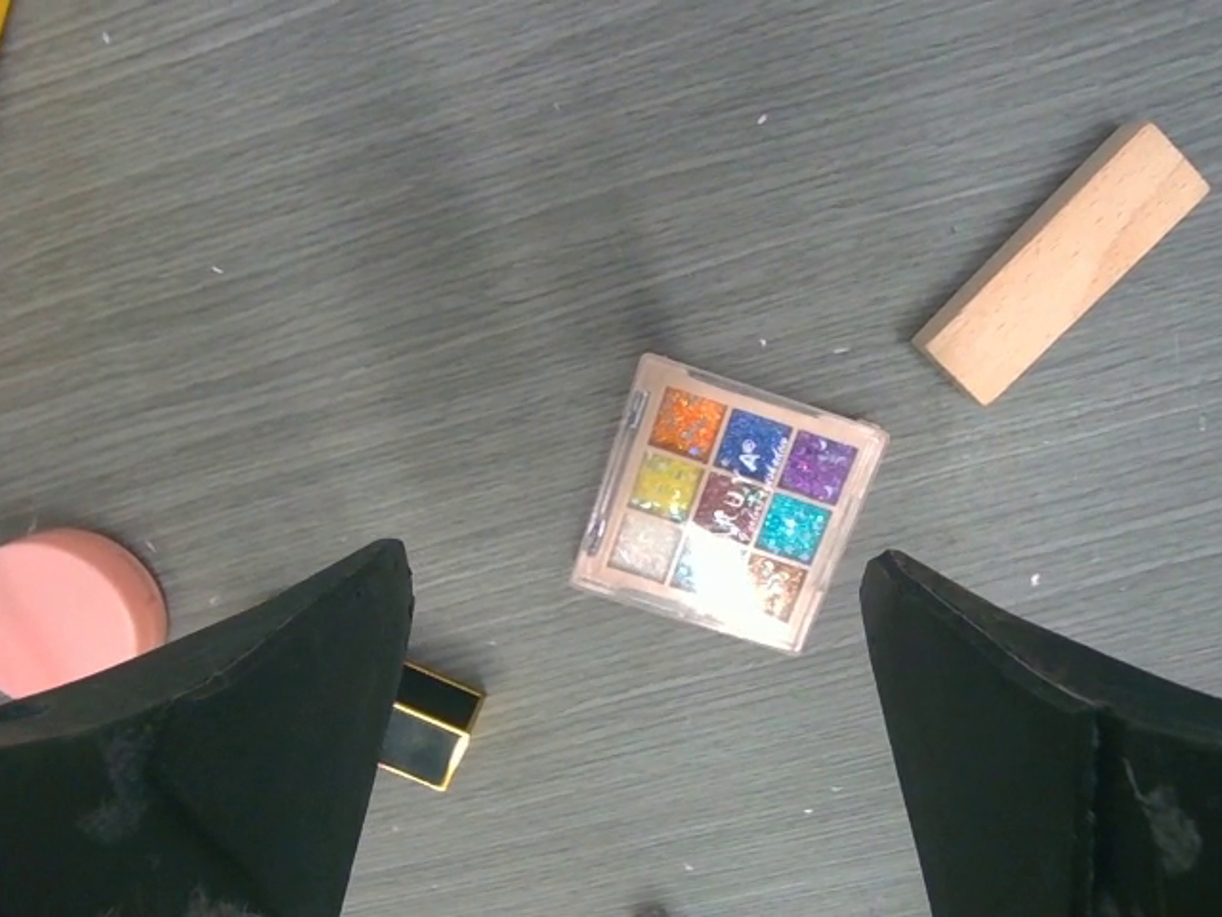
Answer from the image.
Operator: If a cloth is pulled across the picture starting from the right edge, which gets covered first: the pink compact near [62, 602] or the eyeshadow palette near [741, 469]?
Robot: The eyeshadow palette.
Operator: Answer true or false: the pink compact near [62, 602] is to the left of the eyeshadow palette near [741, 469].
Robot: True.
